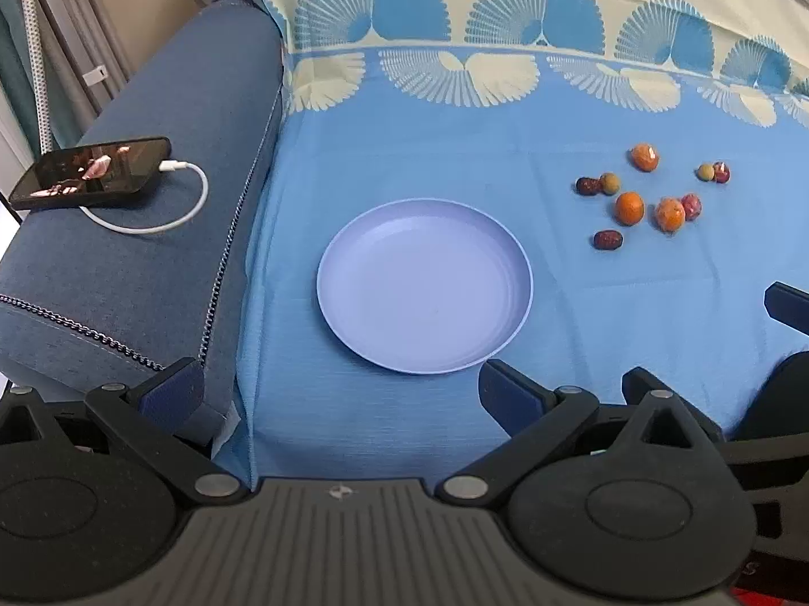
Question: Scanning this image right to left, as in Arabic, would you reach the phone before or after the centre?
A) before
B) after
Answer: B

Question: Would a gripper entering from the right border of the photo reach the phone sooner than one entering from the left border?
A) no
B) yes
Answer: A

